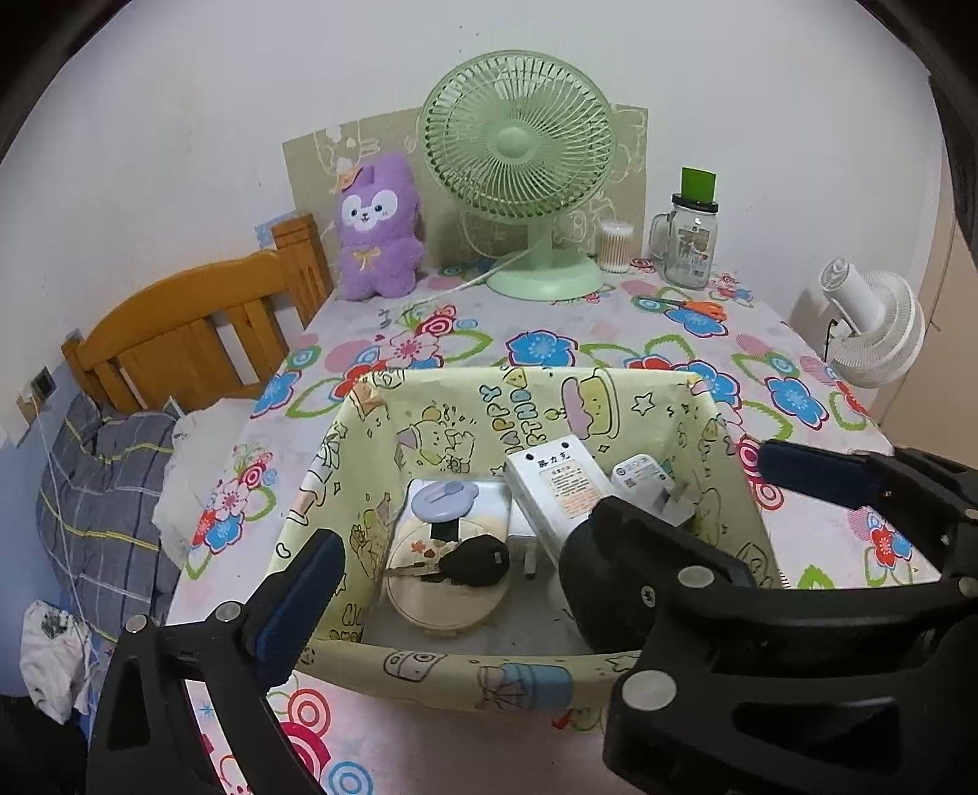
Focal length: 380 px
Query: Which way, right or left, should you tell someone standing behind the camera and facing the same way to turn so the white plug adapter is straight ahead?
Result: right
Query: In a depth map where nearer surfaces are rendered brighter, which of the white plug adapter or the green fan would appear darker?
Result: the green fan
